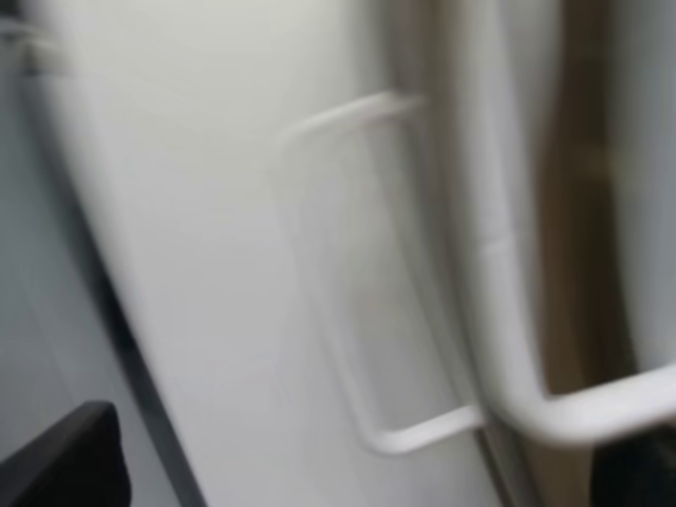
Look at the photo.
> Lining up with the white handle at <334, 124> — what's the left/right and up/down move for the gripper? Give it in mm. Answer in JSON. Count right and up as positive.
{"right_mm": 0, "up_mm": 26}
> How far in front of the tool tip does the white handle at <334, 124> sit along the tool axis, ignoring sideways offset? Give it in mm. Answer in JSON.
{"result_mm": 140}
